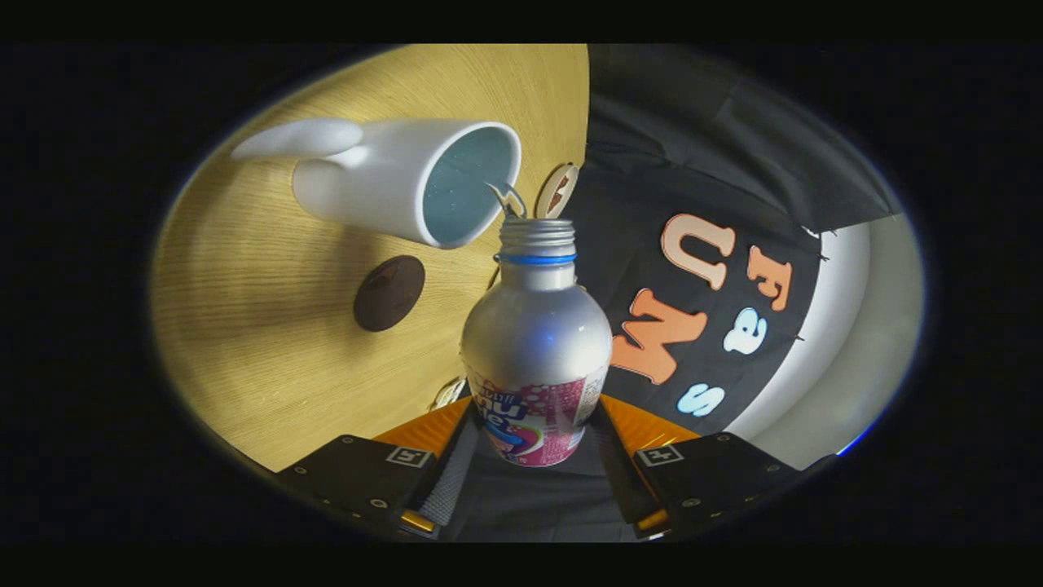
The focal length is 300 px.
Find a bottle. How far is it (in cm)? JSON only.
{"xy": [535, 350], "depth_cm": 9.5}
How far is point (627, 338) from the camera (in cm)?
75.9
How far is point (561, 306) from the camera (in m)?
0.10
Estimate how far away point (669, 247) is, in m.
0.74
